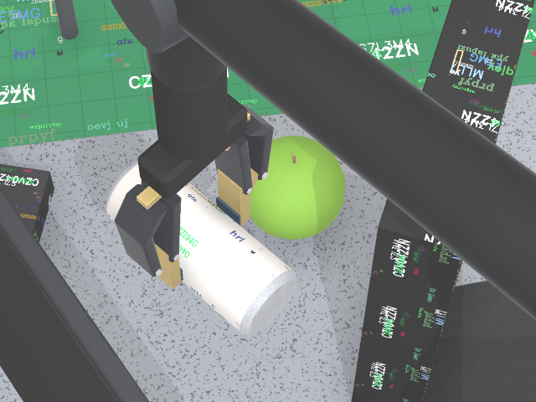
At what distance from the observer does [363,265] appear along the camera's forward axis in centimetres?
110.8

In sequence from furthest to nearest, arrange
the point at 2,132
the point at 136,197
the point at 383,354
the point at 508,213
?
the point at 2,132 > the point at 383,354 > the point at 136,197 > the point at 508,213

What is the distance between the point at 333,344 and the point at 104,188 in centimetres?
23.4

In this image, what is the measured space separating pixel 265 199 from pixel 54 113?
1.15 meters

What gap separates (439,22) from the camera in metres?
2.25

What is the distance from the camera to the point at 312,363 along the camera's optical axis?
106.5cm

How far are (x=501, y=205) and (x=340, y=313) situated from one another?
58.5 cm

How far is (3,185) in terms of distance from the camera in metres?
1.11

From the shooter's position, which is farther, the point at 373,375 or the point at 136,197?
the point at 373,375

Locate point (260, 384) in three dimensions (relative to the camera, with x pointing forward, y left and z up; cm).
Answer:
(105.6, 0.5, -14.1)

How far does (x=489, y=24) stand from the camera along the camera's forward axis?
878 millimetres

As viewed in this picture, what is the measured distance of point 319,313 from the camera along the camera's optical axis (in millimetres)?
1086

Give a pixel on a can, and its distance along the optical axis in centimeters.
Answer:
(221, 260), 88.9 centimeters

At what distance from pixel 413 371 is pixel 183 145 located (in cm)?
28.2

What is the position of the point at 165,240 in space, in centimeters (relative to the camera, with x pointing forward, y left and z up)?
(85.1, 6.3, -2.5)

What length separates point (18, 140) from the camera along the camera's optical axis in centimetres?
213.1

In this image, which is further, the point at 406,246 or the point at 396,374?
the point at 396,374

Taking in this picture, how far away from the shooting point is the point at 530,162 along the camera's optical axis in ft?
3.79
